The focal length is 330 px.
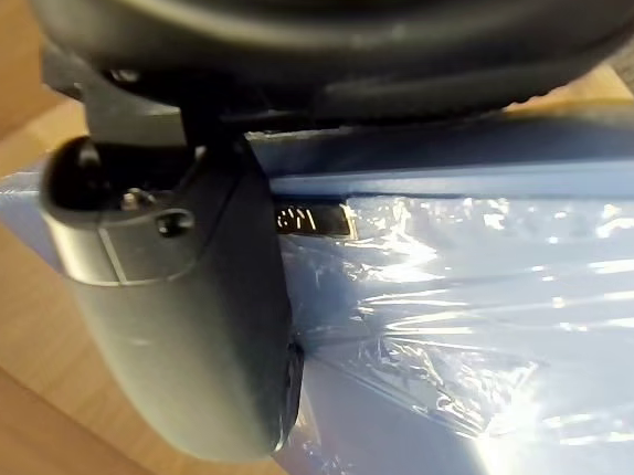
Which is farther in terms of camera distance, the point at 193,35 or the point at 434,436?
the point at 434,436

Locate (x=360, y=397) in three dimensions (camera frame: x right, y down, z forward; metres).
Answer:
(0.012, 0.043, 0.090)

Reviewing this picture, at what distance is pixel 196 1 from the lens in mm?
33

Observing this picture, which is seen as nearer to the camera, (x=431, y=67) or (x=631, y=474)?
(x=431, y=67)

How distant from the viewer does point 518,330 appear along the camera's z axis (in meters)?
0.059

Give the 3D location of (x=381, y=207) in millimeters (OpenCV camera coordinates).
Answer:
(11, -5, 55)

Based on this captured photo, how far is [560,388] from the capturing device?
0.063 m

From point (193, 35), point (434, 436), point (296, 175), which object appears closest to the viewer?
point (193, 35)

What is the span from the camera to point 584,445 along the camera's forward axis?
0.070 m

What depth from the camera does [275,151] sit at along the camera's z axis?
6.6 centimetres

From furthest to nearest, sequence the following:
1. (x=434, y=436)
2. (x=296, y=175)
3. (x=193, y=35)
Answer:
(x=434, y=436), (x=296, y=175), (x=193, y=35)

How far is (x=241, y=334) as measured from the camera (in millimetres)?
55

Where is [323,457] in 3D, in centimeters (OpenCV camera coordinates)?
(0.2, 8.2, 12.4)

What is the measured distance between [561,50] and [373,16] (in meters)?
0.024

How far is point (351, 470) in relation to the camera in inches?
4.75

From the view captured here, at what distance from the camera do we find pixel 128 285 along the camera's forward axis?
0.043m

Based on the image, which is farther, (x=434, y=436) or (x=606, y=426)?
(x=434, y=436)

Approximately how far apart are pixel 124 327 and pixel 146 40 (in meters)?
0.037

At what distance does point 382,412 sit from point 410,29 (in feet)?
0.293

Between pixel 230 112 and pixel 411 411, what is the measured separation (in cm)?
8.2

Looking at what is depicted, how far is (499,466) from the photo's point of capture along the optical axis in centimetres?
8.4

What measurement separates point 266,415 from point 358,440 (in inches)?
2.09
